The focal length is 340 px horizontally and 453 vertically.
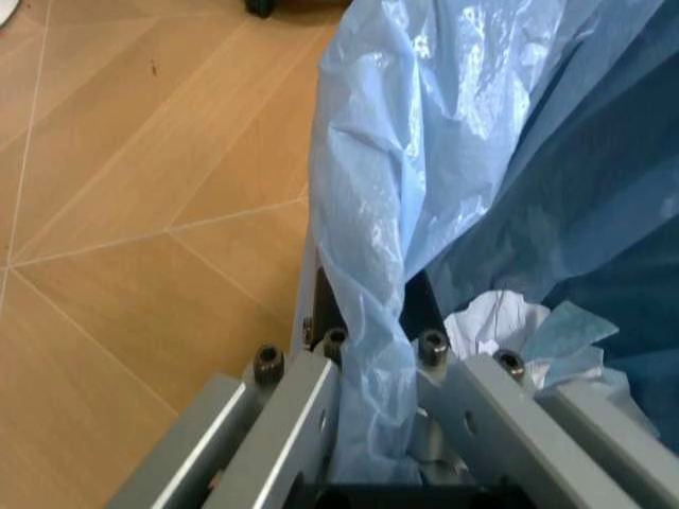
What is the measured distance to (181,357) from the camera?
44.2 centimetres

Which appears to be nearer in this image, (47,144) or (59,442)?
(59,442)

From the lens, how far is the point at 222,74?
0.646 metres

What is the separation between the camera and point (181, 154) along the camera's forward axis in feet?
1.855

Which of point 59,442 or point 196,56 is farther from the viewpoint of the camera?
point 196,56

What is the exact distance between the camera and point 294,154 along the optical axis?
1.927 feet

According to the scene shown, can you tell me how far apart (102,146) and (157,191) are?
12.2 centimetres

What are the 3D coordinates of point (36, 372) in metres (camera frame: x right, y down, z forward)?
(-0.371, 0.107, 0.419)

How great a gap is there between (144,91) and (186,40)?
0.125 m

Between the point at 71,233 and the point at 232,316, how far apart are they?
0.259 m

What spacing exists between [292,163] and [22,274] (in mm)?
395

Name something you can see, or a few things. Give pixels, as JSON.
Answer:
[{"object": "bag", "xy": [479, 127]}]

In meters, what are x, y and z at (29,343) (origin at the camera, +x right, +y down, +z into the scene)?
(-0.391, 0.082, 0.432)

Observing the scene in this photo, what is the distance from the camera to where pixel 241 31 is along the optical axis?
0.701 metres

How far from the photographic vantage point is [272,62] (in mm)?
673

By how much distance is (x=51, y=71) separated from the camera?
61.2 cm

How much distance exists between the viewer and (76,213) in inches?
19.95

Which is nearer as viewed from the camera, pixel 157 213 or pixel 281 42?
pixel 157 213
